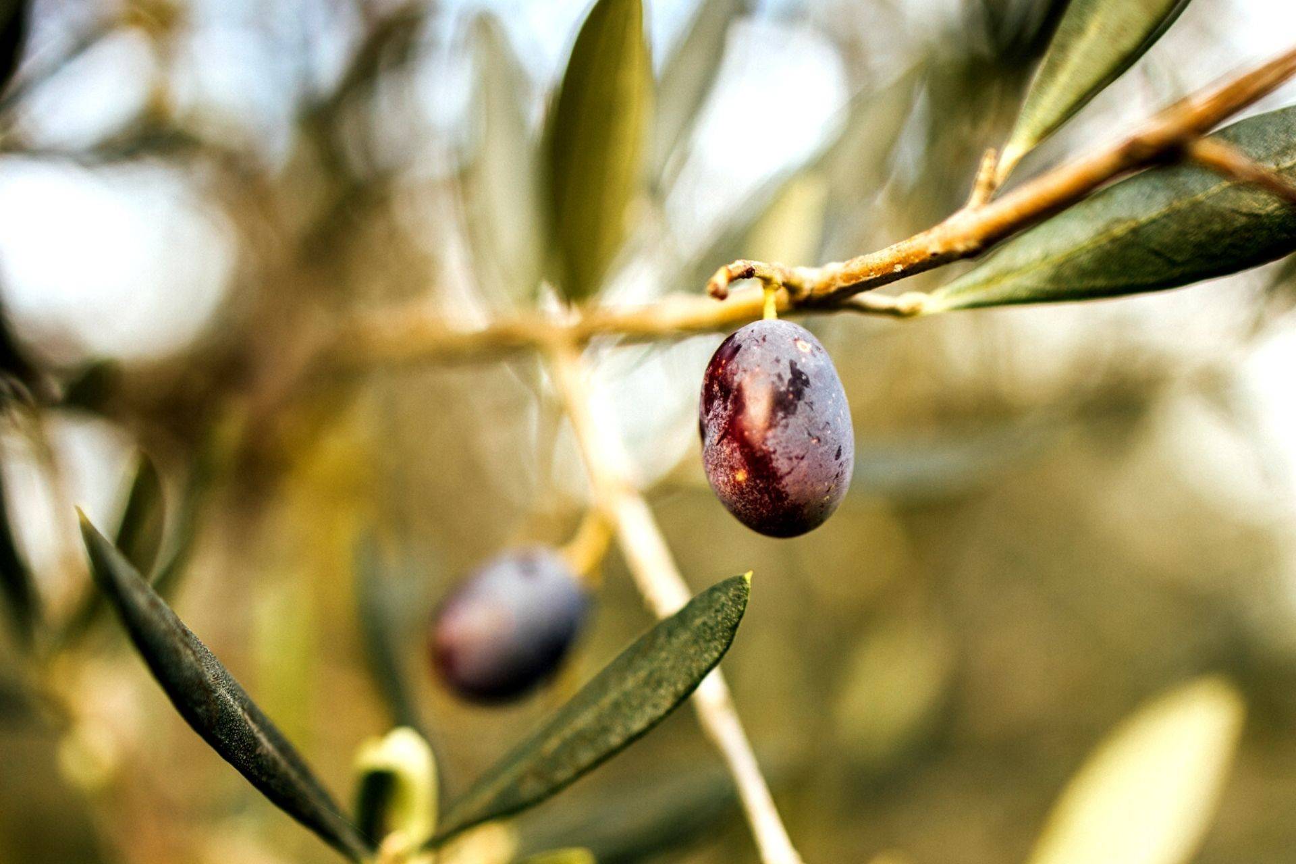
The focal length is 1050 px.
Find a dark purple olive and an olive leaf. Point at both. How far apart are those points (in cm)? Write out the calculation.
Dark purple olive: pixel (777, 428), depth ≈ 9.3 cm
Olive leaf: pixel (609, 709), depth ≈ 10.1 cm
Gap across the image ≈ 3.1 cm
Depth gap = 10.1 - 9.3 = 0.8 cm
Straight-line distance = sqrt(gap across the image^2 + depth gap^2) = sqrt(3.1^2 + 0.8^2) = 3.2 cm
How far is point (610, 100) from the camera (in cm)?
13.0
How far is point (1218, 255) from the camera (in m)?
0.09
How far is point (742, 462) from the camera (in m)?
0.09
